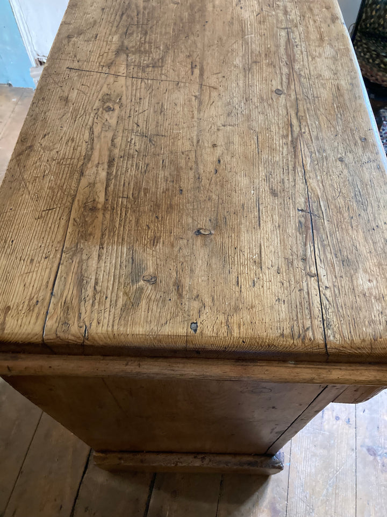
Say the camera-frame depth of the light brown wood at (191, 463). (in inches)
51.9 in
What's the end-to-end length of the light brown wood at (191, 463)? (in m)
0.470 m
